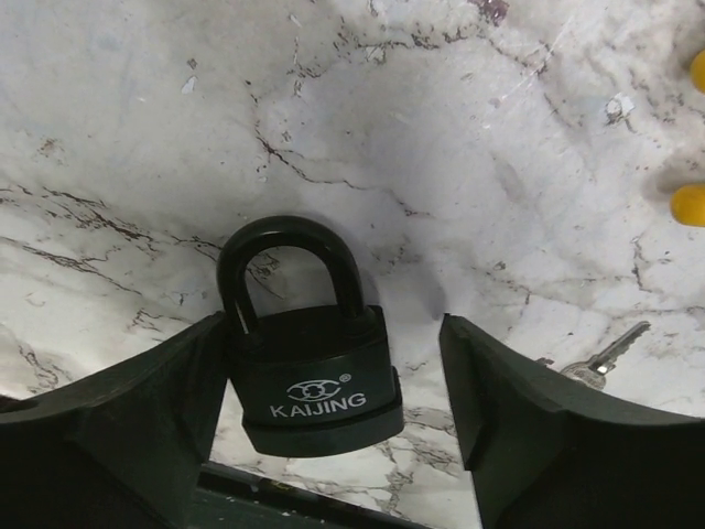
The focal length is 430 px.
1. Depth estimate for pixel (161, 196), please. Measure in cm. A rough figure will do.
The camera is 12 cm from pixel (161, 196).
